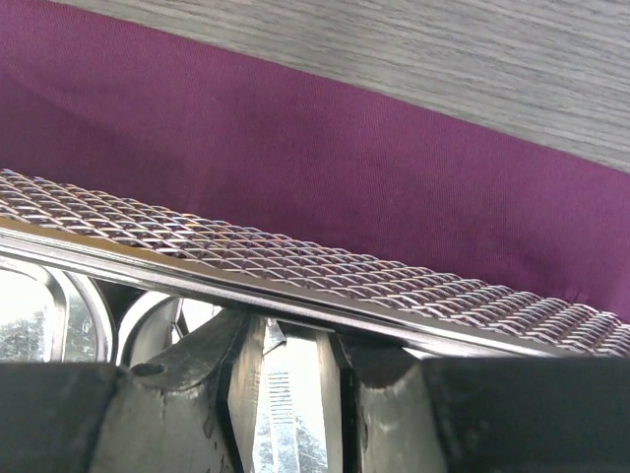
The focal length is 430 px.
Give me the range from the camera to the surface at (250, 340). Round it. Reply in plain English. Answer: The distance from the camera to the surface at (250, 340) comes out to 4 in.
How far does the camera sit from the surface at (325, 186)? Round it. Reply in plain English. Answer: The camera sees the surface at (325, 186) at a depth of 6 in.
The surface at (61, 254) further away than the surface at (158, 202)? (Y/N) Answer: N
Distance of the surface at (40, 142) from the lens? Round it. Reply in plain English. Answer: Relative to the camera, the surface at (40, 142) sits at a depth of 5 in.
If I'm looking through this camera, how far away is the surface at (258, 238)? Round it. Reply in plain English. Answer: Relative to the camera, the surface at (258, 238) sits at a depth of 5 in.
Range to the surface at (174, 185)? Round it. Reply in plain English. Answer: As far as I can tell, the surface at (174, 185) is 6 in from the camera.
